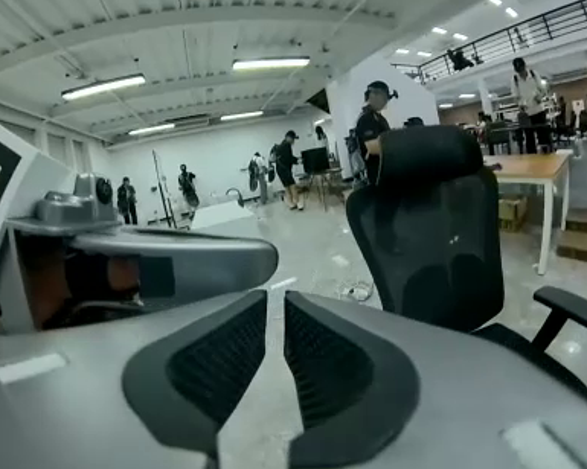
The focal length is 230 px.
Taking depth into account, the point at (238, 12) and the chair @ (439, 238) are 2.67 m apart.
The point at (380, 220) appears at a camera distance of 0.64 m.
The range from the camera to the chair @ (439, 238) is 0.64 m.
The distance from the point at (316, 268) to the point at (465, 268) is 1.79 m.
